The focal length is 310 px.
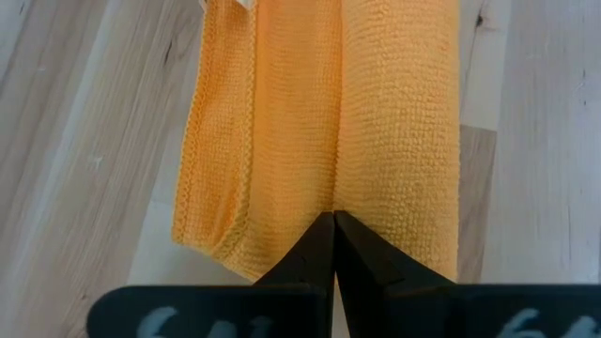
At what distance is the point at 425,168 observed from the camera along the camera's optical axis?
0.100 metres

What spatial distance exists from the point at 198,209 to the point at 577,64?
0.546 feet

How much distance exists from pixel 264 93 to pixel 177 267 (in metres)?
0.074

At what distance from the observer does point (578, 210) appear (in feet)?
0.386

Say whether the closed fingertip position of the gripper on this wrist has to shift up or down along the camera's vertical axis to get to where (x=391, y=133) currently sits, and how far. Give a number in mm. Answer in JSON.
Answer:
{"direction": "up", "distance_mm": 32}

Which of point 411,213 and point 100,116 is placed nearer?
point 411,213

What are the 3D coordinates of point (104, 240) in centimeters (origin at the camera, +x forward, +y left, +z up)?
(11.5, 7.6, -2.6)

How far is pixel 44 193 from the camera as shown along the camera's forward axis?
0.118m

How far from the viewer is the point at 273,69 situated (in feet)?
0.393

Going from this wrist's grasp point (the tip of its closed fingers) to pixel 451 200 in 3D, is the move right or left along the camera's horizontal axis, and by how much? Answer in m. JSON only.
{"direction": "right", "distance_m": 0.040}

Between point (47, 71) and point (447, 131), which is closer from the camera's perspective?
point (447, 131)

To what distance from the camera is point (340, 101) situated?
0.116 m

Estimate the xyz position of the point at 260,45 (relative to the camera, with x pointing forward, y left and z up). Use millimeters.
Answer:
(121, 17, 51)

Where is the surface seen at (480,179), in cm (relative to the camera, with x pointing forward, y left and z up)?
(11.9, -7.0, -0.3)

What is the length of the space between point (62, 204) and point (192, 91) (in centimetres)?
6.7

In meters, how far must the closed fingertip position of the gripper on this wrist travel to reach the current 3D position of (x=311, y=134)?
0.034

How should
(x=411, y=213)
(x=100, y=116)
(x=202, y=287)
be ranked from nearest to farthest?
(x=202, y=287), (x=411, y=213), (x=100, y=116)

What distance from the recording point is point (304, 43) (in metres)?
0.120

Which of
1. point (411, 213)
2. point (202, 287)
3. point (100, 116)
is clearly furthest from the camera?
point (100, 116)

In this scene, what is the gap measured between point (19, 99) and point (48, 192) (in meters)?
0.042

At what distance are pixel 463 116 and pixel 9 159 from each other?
0.183 m

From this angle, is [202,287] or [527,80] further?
[527,80]

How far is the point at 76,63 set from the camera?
126 mm

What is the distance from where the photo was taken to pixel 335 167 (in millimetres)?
113

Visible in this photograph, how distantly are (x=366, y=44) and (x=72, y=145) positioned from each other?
0.398ft

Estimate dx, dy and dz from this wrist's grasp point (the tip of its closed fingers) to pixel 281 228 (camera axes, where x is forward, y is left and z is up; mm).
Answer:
(0, 18, -1)

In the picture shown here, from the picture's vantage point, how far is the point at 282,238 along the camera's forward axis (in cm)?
10.9
